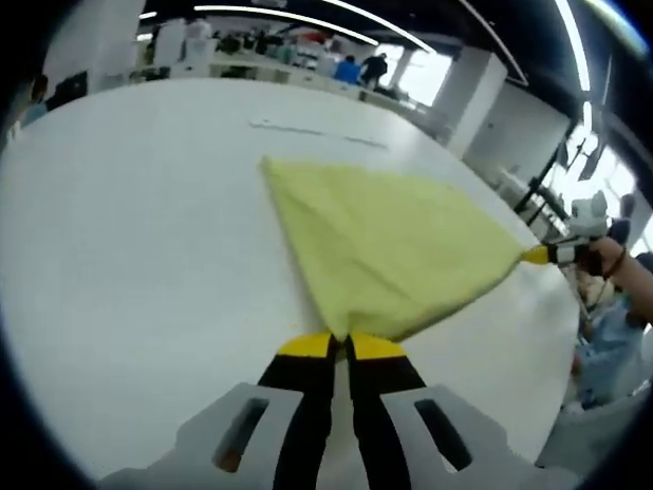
(1) Find the distance between the point at (448, 270) and the point at (507, 130).
(1) 5273 mm
(2) 9323 mm
(3) 16481 mm
Solution: 1
(2) depth of the point at (448, 270)
(1) 194 mm
(2) 40 mm
(3) 89 mm
Solution: 1
(3) How far from the camera would you say the point at (259, 90) is?
(1) 183 mm
(2) 317 mm
(3) 548 mm
Solution: 3
(4) As seen in the photo, which lies farther from the camera: the point at (312, 107) or the point at (507, 130)?
(1) the point at (312, 107)
(2) the point at (507, 130)
Solution: 2
(5) The point at (367, 275) or the point at (470, 270), which one's closer?
(1) the point at (367, 275)
(2) the point at (470, 270)
Solution: 1
(6) i need the depth for the point at (176, 135)
(1) 368 mm
(2) 240 mm
(3) 864 mm
(4) 564 mm
Solution: 2
(7) If I drew a straight line from the point at (312, 107) to the point at (259, 90), how long would it be?
(1) 204 mm
(2) 347 mm
(3) 1001 mm
(4) 589 mm
Solution: 1
